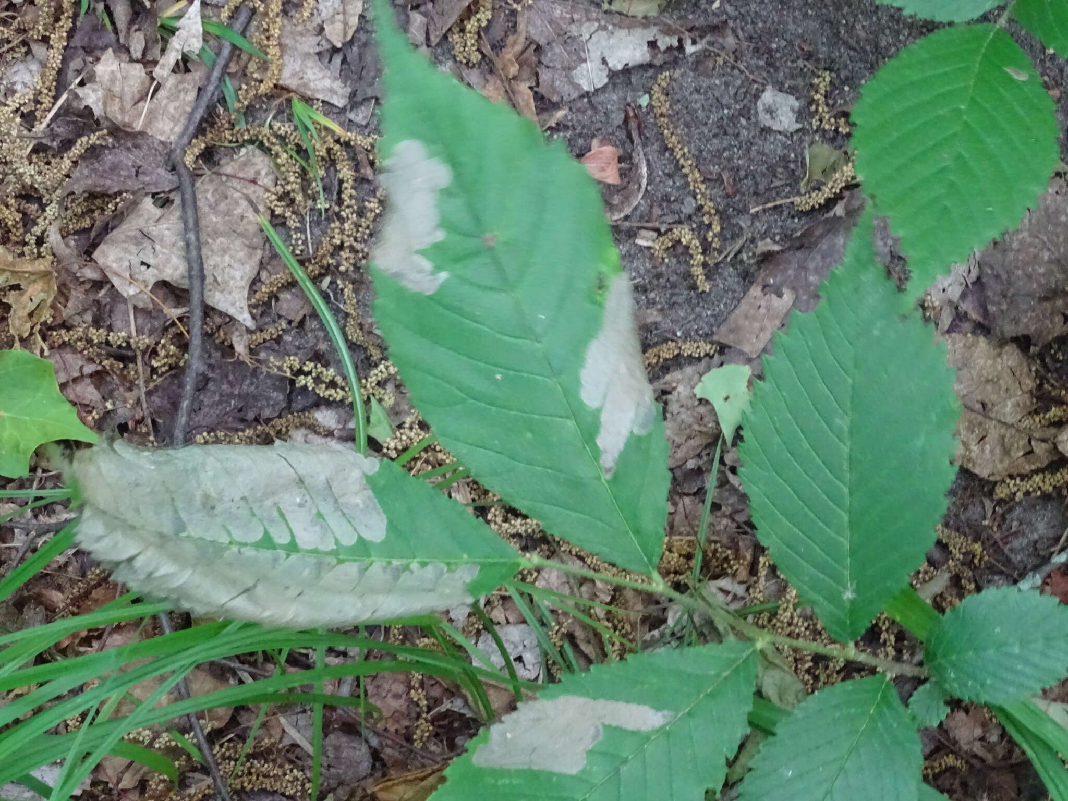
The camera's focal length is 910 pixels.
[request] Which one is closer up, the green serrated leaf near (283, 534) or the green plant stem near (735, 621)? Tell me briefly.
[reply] Closer: the green serrated leaf
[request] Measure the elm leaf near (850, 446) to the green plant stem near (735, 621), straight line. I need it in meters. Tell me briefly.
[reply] Around 0.062 m.
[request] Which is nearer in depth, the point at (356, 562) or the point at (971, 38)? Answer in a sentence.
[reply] The point at (356, 562) sits closer.
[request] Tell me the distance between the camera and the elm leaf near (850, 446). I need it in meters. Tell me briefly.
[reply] 0.223 m from the camera.
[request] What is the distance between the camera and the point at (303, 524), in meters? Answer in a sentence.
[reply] It's roughly 0.201 m from the lens.
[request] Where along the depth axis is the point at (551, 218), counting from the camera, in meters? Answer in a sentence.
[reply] That's 0.185 m.
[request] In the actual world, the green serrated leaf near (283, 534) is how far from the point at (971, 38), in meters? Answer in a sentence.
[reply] They're about 0.249 m apart.
